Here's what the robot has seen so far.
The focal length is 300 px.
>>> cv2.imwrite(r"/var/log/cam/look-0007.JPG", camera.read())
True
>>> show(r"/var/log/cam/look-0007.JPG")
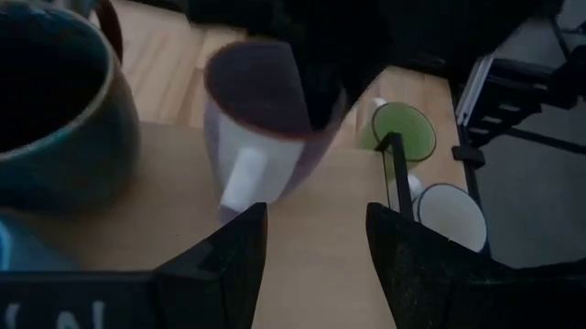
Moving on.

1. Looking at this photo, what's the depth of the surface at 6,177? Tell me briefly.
That's 12.5 cm.
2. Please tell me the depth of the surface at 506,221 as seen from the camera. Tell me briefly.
145.2 cm from the camera.
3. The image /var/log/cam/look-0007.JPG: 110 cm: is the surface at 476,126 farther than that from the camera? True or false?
False.
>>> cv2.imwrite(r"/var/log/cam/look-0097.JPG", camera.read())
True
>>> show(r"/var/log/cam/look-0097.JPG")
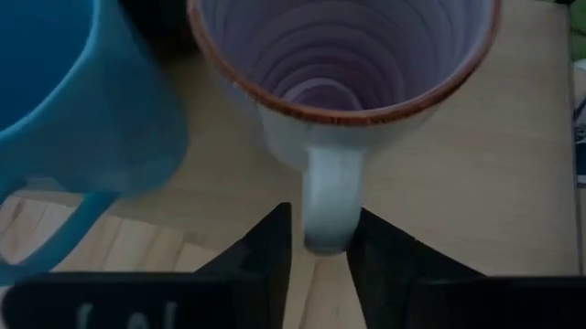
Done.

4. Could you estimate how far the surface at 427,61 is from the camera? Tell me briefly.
It's about 8.7 cm away.
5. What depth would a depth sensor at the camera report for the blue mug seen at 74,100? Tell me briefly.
The camera is 8.4 cm from the blue mug seen at 74,100.
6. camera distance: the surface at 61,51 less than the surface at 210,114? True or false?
True.
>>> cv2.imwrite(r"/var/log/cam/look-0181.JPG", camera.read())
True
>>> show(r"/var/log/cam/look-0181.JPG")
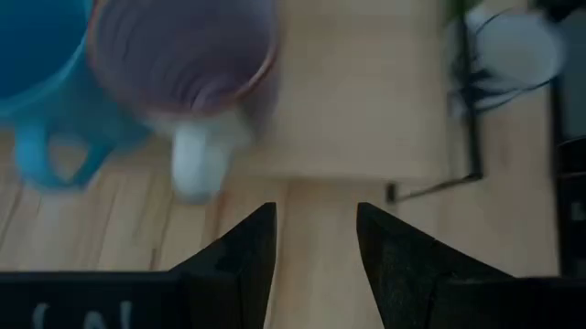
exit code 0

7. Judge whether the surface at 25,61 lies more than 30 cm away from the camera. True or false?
False.
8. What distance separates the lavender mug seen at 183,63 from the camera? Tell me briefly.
Approximately 17.6 cm.
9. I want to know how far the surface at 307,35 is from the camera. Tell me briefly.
Estimated at 24.6 cm.
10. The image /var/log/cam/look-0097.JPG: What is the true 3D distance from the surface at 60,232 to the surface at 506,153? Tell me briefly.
Straight line: 23.1 cm.
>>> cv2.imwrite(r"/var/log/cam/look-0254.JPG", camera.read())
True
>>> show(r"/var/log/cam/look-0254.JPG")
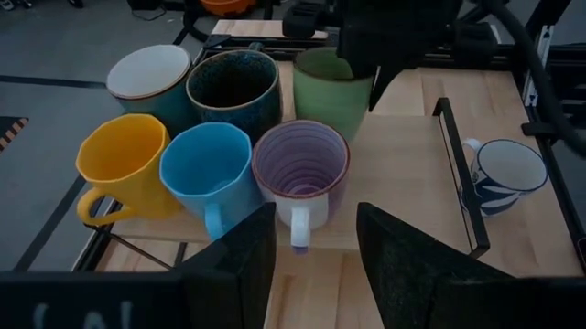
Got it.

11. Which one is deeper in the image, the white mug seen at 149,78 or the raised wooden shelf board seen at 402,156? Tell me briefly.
The raised wooden shelf board, by depth.
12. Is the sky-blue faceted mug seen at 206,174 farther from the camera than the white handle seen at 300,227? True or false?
True.
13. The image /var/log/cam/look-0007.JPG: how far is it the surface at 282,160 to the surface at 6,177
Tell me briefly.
Just about 12.0 cm.
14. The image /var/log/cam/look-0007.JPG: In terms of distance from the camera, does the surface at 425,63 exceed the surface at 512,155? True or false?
False.
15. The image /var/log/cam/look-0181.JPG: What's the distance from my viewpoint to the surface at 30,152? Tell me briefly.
The camera is 13.4 cm from the surface at 30,152.
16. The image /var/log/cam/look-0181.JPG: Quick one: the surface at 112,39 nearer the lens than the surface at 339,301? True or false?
True.
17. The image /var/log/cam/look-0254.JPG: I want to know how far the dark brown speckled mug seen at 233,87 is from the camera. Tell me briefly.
35.4 cm, roughly.
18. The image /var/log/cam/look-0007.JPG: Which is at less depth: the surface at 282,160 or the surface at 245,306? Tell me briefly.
The surface at 245,306 is the nearer one.
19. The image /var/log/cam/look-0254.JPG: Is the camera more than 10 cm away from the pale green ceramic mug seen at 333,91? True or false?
True.
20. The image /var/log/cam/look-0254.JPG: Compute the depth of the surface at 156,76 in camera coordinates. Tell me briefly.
Roughly 31.7 cm from the viewpoint.
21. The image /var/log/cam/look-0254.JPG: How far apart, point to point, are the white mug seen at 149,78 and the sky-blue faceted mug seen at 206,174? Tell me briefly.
approx 11.9 cm
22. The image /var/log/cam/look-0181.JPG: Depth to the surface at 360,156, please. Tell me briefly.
Depth: 22.4 cm.
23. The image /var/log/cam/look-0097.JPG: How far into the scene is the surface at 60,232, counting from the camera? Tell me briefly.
Close to 11.7 cm.
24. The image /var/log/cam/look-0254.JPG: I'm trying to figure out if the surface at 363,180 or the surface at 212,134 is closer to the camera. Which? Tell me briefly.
Looks like the surface at 212,134.
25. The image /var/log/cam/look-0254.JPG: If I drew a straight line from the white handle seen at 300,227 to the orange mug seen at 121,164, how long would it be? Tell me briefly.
They're about 21.8 cm apart.
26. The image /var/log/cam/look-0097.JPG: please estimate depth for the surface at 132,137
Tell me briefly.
Looks like 11.5 cm.
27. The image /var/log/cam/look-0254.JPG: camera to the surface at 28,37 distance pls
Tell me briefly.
Approximately 257.4 cm.
